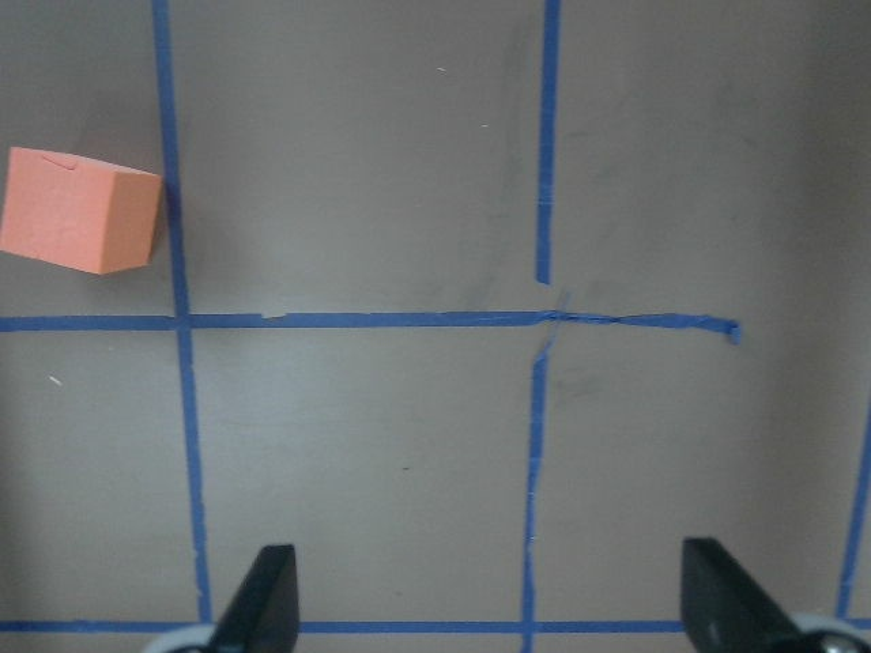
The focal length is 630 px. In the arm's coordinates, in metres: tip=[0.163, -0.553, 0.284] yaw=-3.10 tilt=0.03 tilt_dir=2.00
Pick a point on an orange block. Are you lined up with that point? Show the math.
Orange block: pixel (76, 211)
Going straight down, the gripper lands at: (454, 360)
Gap right in the image ≈ -0.214 m
Gap up in the image ≈ 0.102 m
Image right, in the arm's axes = (cos(yaw), sin(yaw)) = (cos(-3.10), sin(-3.10)) = (-0.999, -0.042)
Image up, in the arm's axes = (-sin(yaw), cos(yaw)) = (0.042, -0.999)
Move = gap right × image right + gap up × image up = -0.214 × (-0.999, -0.042) + 0.102 × (0.042, -0.999) = (0.218, -0.093) m
New position = tip + move = (0.163, -0.553) + (0.218, -0.093) = (0.381, -0.646) m
Distance to move = √(0.218² + (-0.093)²) = 0.237 m
Lined up (within 0.02 m)? 0.237 ≥ 0.02, so no
